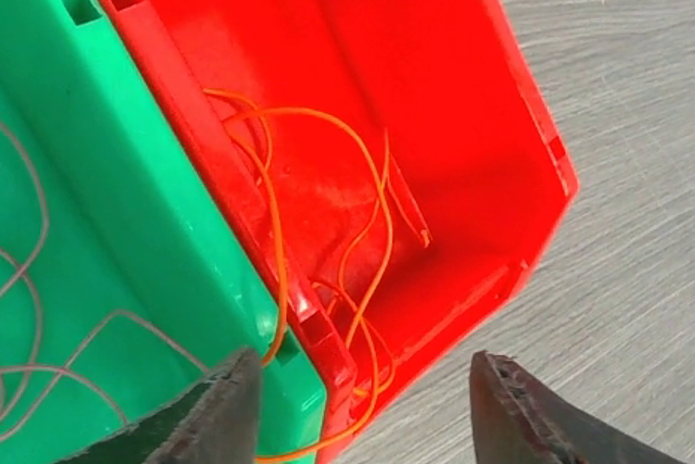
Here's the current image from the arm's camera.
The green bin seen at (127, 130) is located 7.5 centimeters from the end effector's fingertips.
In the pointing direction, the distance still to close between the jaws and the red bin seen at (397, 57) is 13.9 centimeters.
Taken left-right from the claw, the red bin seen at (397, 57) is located 0.8 centimeters to the right.
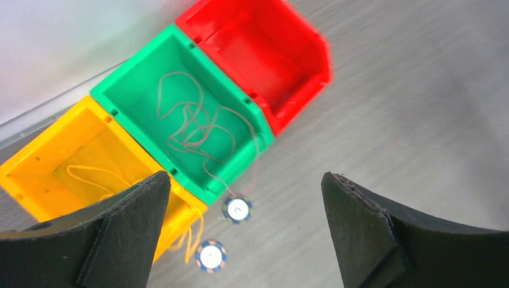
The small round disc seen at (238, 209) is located 21.9 centimeters from the end effector's fingertips.
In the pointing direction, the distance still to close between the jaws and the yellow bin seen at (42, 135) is 9.4 centimeters.
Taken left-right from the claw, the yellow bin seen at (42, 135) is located 21.2 centimeters to the left.
